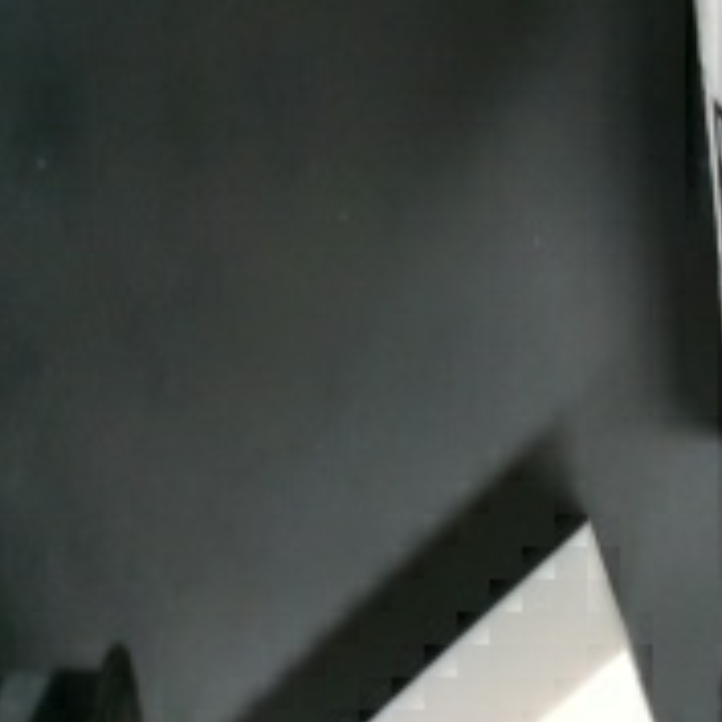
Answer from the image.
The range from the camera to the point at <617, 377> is 15.1 centimetres.
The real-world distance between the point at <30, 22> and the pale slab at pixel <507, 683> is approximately 13.5 centimetres.
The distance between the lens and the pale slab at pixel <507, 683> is 15.1 centimetres.
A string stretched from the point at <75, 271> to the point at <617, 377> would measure 12.9 centimetres.
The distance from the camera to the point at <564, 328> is 15.0 centimetres.
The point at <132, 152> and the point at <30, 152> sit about 2.3 centimetres from each other.
